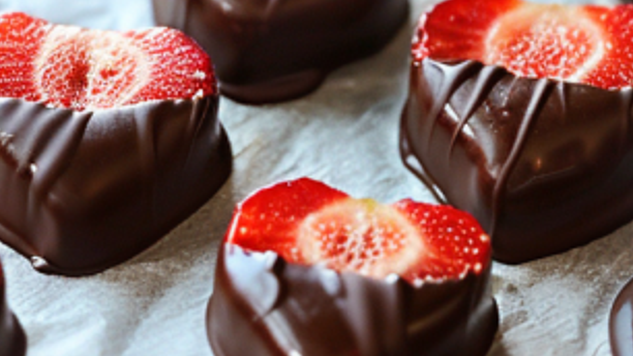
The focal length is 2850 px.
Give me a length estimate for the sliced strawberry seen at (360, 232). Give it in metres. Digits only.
0.034

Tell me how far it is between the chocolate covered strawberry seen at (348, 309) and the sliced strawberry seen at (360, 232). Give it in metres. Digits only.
0.012

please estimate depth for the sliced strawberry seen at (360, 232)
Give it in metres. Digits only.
0.372

